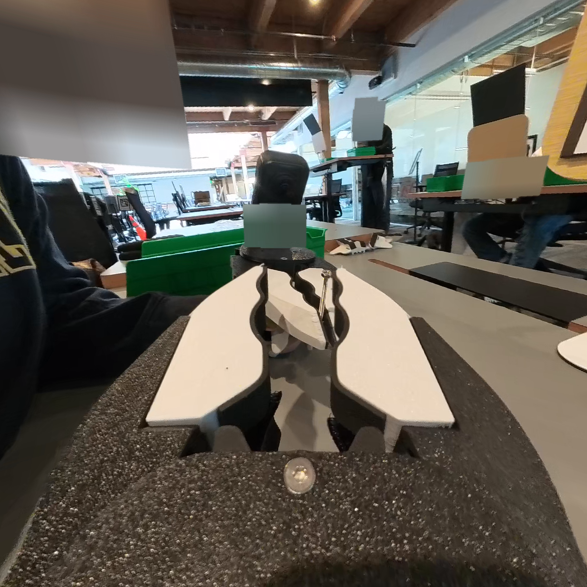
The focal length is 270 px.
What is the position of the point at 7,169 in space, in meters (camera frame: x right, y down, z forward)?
(-0.273, -0.119, 0.262)

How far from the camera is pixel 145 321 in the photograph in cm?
28.3

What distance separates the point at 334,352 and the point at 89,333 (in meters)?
0.302

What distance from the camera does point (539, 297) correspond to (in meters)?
0.351

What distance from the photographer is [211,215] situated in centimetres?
271.5

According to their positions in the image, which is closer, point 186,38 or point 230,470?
point 230,470

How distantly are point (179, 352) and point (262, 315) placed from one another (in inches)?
1.31

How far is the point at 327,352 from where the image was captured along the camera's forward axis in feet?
0.942

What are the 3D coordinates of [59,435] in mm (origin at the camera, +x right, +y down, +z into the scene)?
(-188, 114, 221)

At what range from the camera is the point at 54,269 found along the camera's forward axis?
0.309 meters

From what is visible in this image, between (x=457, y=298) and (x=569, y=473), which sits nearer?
(x=569, y=473)

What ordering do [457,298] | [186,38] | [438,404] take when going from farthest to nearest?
[186,38], [457,298], [438,404]

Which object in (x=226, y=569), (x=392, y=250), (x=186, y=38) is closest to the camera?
(x=226, y=569)

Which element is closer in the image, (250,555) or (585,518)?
(250,555)

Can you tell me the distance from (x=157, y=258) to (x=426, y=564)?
0.370m

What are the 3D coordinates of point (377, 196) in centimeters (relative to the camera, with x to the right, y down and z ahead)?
(108.6, -125.0, 340.5)

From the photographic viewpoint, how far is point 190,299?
0.968 feet

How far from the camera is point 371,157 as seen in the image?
3027mm

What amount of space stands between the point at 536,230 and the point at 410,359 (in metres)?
2.045

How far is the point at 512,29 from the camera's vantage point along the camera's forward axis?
3.094m

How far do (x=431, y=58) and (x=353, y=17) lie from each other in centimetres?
138.1

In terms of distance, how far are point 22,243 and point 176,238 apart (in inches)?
11.38

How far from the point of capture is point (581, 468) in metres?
0.149
